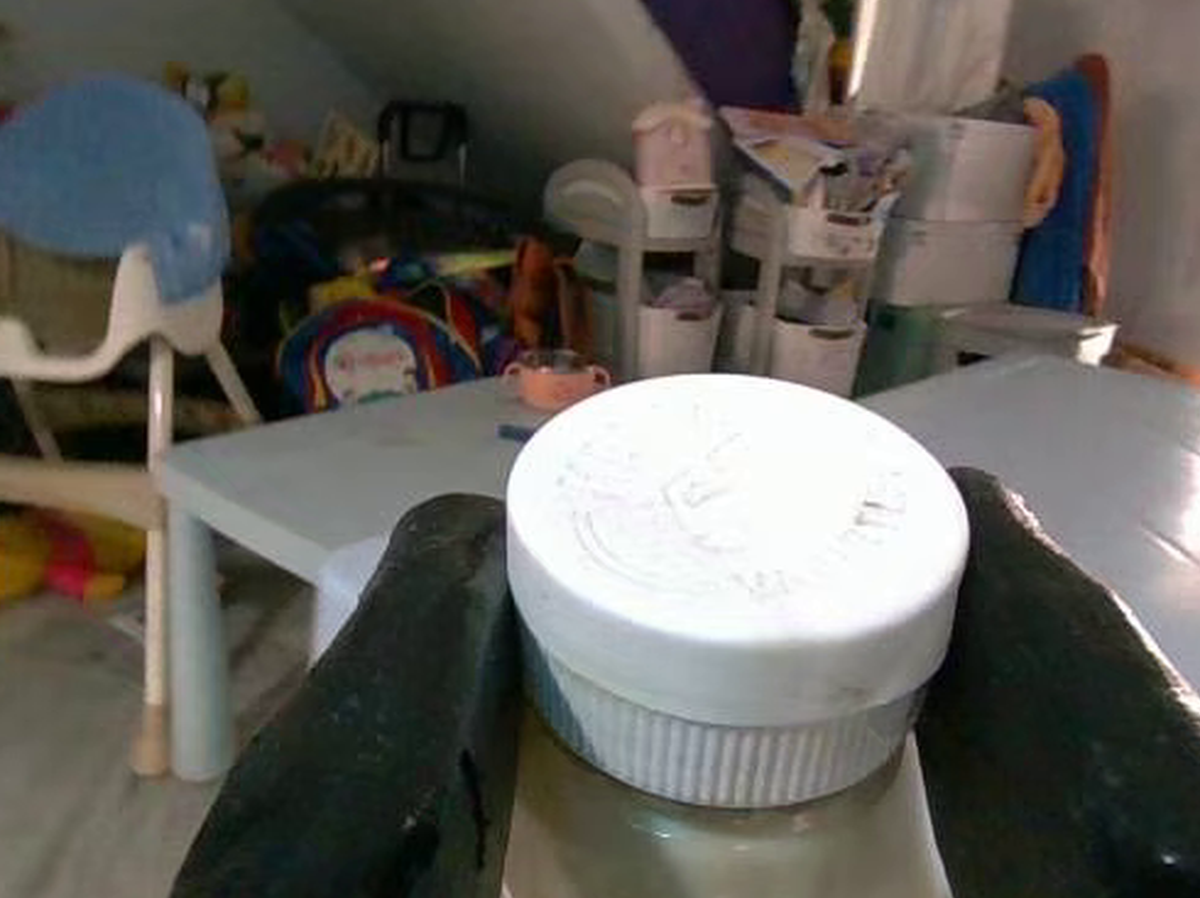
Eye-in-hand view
The white cap at (738, 551) less wide than 0.68 inches?
=> No
How far off is the white cap at (738, 551) from whoever took this picture? Round it.
=> 3 inches
